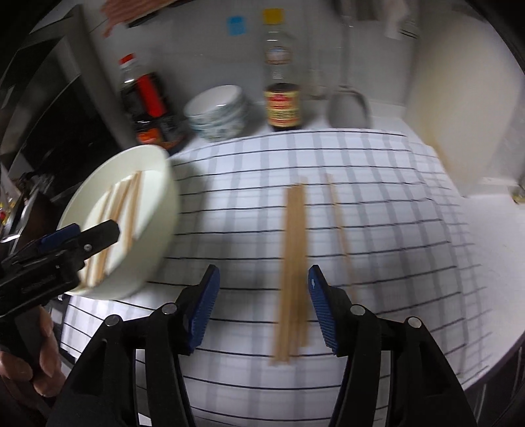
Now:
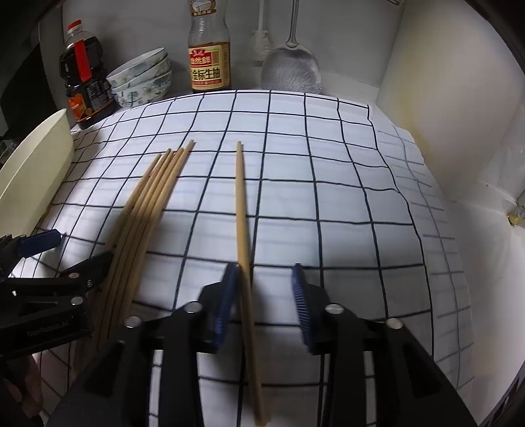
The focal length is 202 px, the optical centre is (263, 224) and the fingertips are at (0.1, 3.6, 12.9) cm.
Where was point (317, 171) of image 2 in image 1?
[384, 194]
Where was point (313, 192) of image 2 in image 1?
[383, 209]
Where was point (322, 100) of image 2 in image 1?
[375, 134]
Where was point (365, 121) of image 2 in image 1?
[405, 147]
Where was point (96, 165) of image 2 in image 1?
[211, 197]
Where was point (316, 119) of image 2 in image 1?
[374, 151]
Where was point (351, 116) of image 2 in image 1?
[396, 144]
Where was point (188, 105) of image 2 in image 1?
[279, 143]
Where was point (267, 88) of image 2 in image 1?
[333, 124]
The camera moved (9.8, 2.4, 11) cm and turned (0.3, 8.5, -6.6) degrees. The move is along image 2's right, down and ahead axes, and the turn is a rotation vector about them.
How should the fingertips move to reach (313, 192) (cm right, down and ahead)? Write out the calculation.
Match in image 1: (383, 209)
Lens distortion: too large to triangulate
Estimated depth ≈ 16.8 cm
Right of the camera = (x − centre x) × depth / focal length = (313 − 263) × 16.8 / 202 = 4.2 cm
Down from the camera = (y − centre y) × depth / focal length = (192 − 224) × 16.8 / 202 = -2.7 cm
From the fingertips = (right, down, depth) − fingertips = (4.2, -2.7, 16.8) − (0.1, 3.6, 12.9) = (4.1, -6.3, 3.9) cm
Would the fingertips close on that exact spot? no
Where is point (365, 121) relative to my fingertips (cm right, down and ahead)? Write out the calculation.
Match in image 1: (405, 147)
Lens distortion: significant, but it mostly cancels in the depth
Corrected for the turn = (405, 147) rotated by (-0.3, -8.5, 6.6) degrees = (371, 169)
Shift in y = 169 − 121 = 48 px
Pixels from centre = 169 − 224 = -55 px
Depth = (focal length × move down − pixels from centre × move ahead) / shift = (202 × 2.4 − (-55) × 11) / 48 = (484.8 − (-605)) / 48 = 1089.8 / 48 = 22.7 cm
Right of the camera ≈ 14.0 cm
Down from the camera ≈ -14.2 cm
From the fingertips = (right, down, depth) − fingertips = (14.0, -14.2, 22.7) − (0.1, 3.6, 12.9) = (13.9, -17.8, 9.8) cm
Would the fingertips close on that exact spot? no
